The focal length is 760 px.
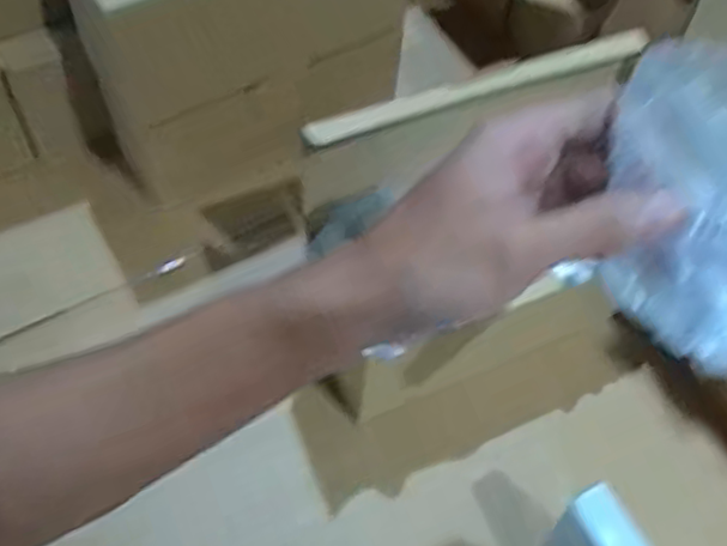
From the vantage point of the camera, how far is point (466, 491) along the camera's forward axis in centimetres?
47.1

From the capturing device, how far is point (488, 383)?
502mm

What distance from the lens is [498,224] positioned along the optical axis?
0.267 meters

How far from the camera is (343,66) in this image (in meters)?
0.550

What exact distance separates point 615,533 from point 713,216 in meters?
0.185

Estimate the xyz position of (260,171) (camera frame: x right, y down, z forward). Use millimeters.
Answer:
(-82, -81, 600)

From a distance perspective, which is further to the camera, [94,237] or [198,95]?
[94,237]

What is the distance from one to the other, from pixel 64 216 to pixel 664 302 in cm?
43.1

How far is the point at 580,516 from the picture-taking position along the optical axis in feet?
1.258

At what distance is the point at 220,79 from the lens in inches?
19.59

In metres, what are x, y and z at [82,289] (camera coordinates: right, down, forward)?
(-0.204, 0.011, 0.551)

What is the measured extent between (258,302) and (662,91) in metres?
0.168

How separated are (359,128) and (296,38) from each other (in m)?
0.156

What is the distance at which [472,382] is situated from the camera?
0.500 m

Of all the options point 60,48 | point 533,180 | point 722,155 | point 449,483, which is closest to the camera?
point 722,155

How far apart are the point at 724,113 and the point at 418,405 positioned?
29.2cm

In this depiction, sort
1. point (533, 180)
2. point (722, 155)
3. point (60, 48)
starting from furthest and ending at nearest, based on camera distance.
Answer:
point (60, 48) > point (533, 180) > point (722, 155)

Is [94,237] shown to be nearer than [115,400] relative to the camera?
No

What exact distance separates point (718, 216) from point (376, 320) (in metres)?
0.128

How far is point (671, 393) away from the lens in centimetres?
52.3

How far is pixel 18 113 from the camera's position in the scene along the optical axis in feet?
1.775

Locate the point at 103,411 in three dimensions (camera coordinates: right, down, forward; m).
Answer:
(-0.108, 0.057, 0.319)

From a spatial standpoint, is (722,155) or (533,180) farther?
(533,180)
